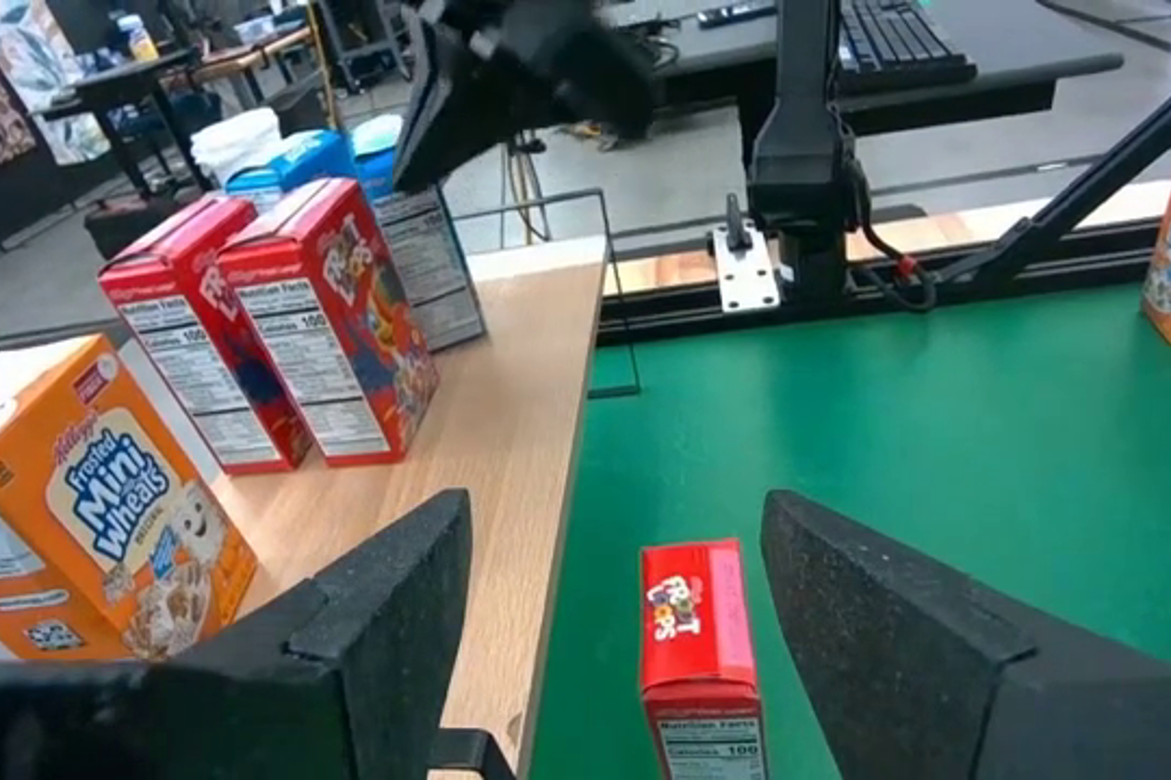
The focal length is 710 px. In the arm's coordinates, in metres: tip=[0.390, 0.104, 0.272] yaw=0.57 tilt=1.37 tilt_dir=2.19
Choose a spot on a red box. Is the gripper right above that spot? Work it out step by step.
Red box: at (165, 289)
Spot straight below the gripper: below the picture
Error right in the picture ≈ -0.184 m
Error up in the picture ≈ 0.198 m
Picture right, in the arm's axes = (cos(yaw), sin(yaw)) = (cos(0.57), sin(0.57)) = (0.842, 0.540)
Picture up, in the arm's axes = (-sin(yaw), cos(yaw)) = (-0.540, 0.842)
Move = error right × picture right + error up × picture up = -0.184 × (0.842, 0.540) + 0.198 × (-0.540, 0.842) = (-0.262, 0.067) m
Goal = tip + move = (0.390, 0.104) + (-0.262, 0.067) = (0.128, 0.171) m
Distance to move = √((-0.262)² + 0.067²) = 0.270 m
Lined up (within 0.02 m)? 0.270 ≥ 0.02, so no
